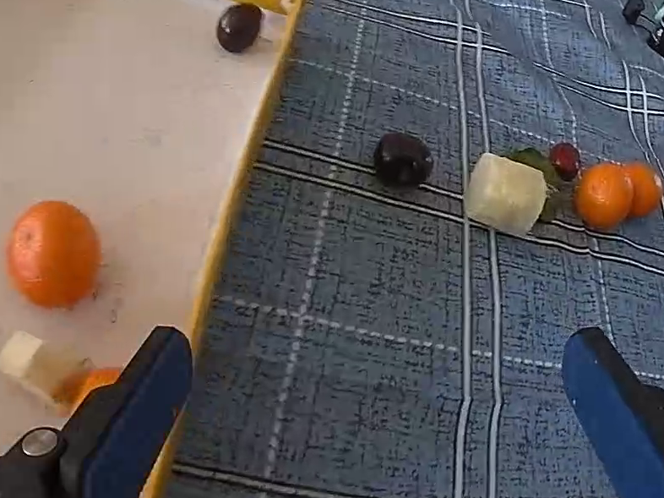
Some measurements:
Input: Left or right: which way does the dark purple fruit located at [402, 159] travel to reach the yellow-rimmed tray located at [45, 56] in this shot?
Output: left
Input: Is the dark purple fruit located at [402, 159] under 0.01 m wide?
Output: no
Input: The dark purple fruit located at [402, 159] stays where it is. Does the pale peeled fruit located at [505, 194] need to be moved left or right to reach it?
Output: left
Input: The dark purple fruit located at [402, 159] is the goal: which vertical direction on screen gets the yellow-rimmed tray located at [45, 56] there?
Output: down
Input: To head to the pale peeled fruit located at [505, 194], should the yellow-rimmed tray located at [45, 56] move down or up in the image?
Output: down
